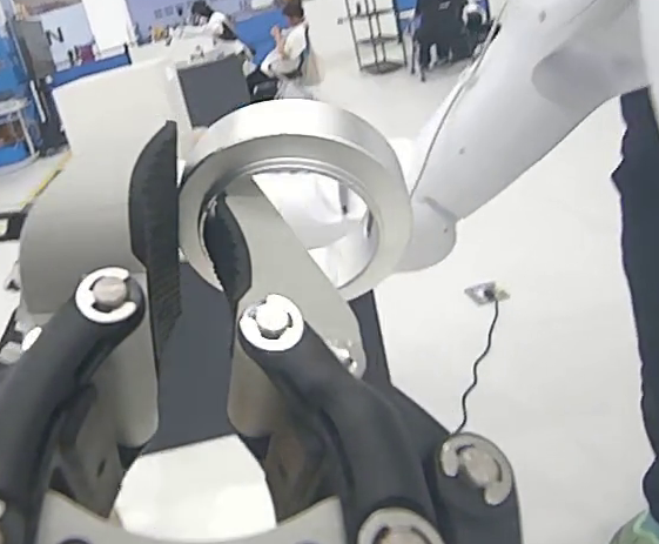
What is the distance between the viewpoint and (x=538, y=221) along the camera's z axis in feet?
9.059

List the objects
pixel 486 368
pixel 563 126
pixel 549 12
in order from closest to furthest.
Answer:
1. pixel 549 12
2. pixel 563 126
3. pixel 486 368

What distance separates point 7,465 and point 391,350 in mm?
2053

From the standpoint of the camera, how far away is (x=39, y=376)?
0.074m

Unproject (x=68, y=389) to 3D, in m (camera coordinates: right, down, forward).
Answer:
(-0.036, 0.017, 0.076)

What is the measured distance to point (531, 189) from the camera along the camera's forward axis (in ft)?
10.164

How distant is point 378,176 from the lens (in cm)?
12.3

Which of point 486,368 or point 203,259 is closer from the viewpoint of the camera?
point 203,259

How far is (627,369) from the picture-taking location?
6.085 ft

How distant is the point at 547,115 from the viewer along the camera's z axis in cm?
44.4

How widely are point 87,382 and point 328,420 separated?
0.112 ft

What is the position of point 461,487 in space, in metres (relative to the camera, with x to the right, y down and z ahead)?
(0.016, 0.027, 0.081)

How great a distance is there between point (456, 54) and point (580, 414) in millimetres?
4649

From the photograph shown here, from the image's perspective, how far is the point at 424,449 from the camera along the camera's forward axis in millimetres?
86

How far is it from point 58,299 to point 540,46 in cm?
39.6

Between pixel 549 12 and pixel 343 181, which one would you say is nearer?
pixel 343 181

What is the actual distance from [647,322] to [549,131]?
72.9 centimetres

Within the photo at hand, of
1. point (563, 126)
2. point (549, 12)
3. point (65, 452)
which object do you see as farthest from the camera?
point (563, 126)

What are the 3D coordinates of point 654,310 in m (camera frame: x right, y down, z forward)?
(0.511, 0.056, 1.039)

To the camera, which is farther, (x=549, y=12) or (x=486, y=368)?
(x=486, y=368)

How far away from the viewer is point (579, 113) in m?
0.449

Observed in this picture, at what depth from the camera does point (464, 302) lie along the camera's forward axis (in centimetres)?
227.5
